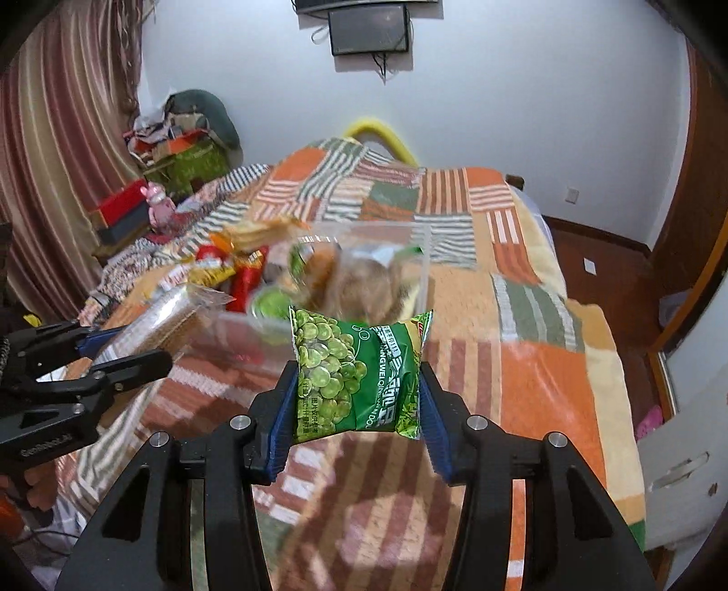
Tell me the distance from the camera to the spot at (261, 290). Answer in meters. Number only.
0.25
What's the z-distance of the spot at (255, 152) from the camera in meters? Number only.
1.57
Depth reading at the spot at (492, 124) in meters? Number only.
1.15
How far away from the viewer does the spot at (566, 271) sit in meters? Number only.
1.16
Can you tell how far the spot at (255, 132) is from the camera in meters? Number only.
1.46
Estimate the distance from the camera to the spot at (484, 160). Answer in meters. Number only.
1.31
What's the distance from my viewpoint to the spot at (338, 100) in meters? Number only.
1.25
